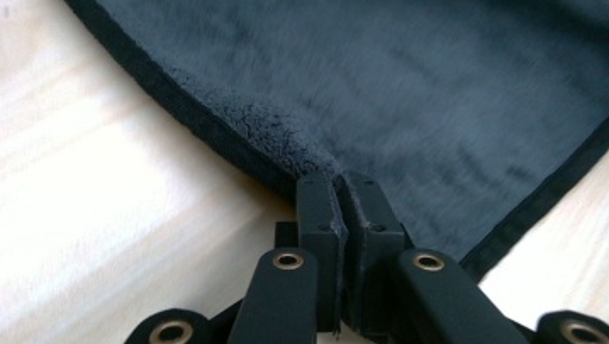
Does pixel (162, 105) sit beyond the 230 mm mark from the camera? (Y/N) N
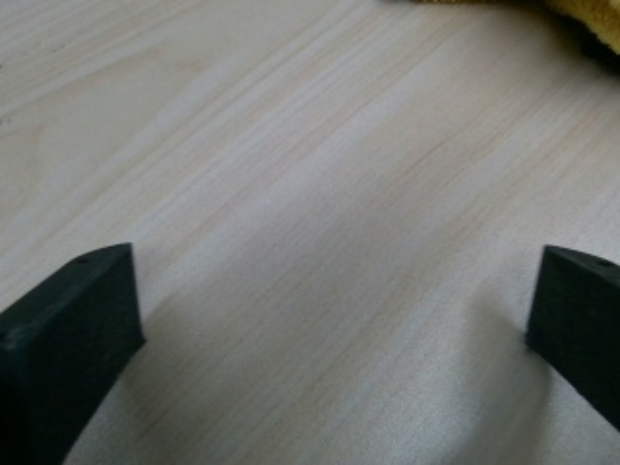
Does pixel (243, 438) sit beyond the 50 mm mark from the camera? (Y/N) Y
